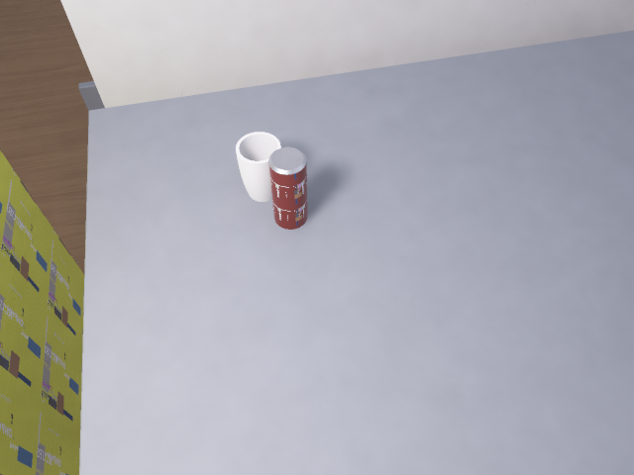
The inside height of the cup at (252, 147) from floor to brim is 92 mm.
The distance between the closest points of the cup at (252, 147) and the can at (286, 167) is 15 mm.
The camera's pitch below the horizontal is 54°.
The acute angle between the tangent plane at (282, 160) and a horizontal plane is 0°.
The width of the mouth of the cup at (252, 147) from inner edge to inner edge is 58 mm.
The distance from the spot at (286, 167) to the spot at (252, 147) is 133 mm.
